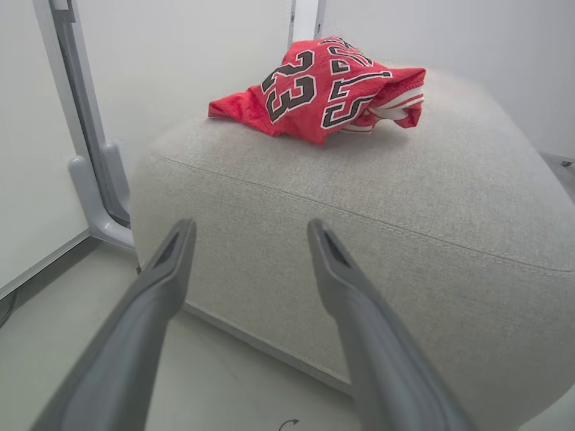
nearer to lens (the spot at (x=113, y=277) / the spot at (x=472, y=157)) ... spot at (x=472, y=157)
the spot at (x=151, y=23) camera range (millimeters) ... 596
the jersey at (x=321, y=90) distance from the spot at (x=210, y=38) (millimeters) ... 653
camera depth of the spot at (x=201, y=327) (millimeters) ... 539
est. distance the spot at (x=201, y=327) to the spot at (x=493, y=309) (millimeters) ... 454
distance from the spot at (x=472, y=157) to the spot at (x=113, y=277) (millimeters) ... 673
